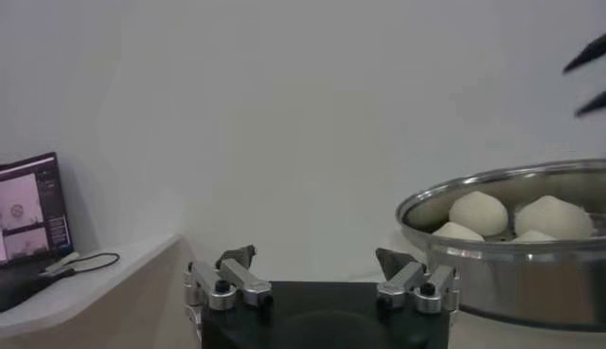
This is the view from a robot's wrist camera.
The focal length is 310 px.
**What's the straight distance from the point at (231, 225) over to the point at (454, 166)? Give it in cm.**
~52.6 centimetres

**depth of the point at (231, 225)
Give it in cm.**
The point at (231, 225) sits about 74.6 centimetres away.

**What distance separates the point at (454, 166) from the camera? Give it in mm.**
It's about 682 millimetres away.

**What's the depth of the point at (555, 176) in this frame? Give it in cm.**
Around 44.9 centimetres.

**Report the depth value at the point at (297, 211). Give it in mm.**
About 728 millimetres from the camera.

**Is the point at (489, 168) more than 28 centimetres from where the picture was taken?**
yes

